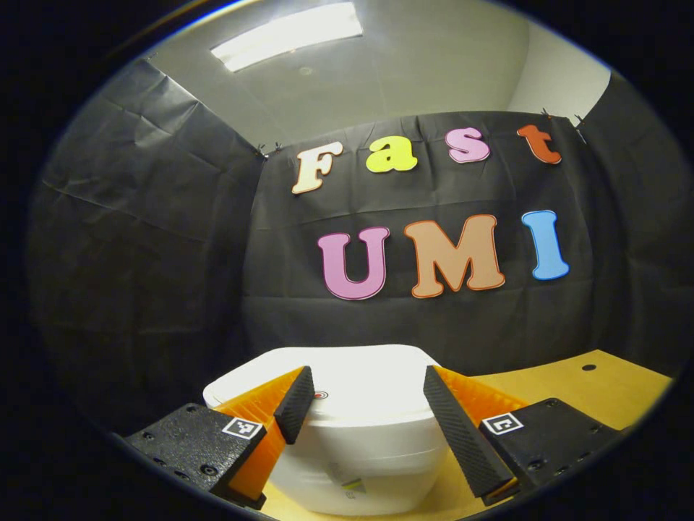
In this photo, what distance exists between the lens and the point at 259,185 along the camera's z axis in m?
1.19

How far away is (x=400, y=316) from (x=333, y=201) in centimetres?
60.3

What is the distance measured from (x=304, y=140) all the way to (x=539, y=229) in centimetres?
129.1

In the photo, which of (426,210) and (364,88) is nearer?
(426,210)

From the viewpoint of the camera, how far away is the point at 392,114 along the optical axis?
1801mm

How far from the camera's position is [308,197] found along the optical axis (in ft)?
3.34

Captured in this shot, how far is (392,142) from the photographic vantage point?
3.015 feet

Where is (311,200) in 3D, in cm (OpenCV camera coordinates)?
(-16.3, -30.9, 100.6)

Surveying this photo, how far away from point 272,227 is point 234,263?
10.53 inches

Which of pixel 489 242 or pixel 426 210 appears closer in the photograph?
pixel 489 242

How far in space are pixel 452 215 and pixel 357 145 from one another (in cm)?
61.3

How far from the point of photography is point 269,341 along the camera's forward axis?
1.00 meters

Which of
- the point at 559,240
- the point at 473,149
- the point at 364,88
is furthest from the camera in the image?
the point at 364,88

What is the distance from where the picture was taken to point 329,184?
99.0 cm

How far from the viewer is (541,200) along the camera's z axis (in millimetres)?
604

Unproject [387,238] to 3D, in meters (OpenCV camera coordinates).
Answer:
(0.151, -0.095, 0.849)

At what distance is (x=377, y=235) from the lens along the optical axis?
0.86 m
